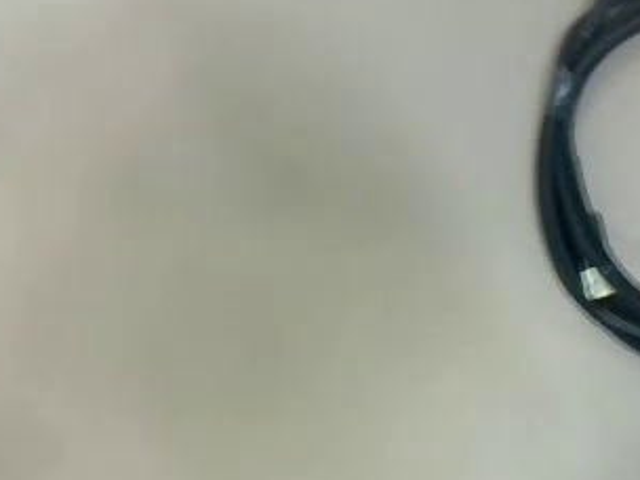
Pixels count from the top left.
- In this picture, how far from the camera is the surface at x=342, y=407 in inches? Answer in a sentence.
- The range from the camera to the surface at x=342, y=407 is 12.0 inches.
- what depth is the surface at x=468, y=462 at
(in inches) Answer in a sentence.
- From the viewpoint of this photo, the surface at x=468, y=462 is 11.7 inches away.
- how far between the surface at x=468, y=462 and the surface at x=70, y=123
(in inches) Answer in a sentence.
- The real-world distance between the surface at x=468, y=462 and the surface at x=70, y=123 is approximately 8.9 inches.
